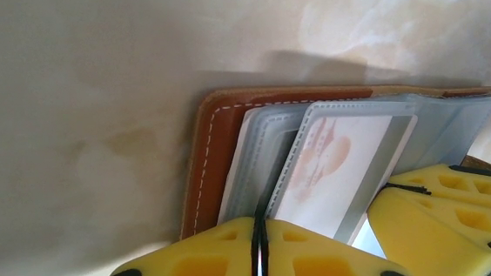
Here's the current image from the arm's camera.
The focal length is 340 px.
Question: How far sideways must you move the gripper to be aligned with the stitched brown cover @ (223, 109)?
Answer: The arm's lateral step to align the jaws with the stitched brown cover @ (223, 109) is 0.3 inches to the left.

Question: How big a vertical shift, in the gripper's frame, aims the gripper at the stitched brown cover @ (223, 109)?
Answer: In the end effector frame, the vertical misalignment between the approach axis and the stitched brown cover @ (223, 109) is 1.6 inches up.

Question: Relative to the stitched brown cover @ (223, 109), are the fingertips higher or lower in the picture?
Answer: In the picture, the fingertips appear lower than the stitched brown cover @ (223, 109).

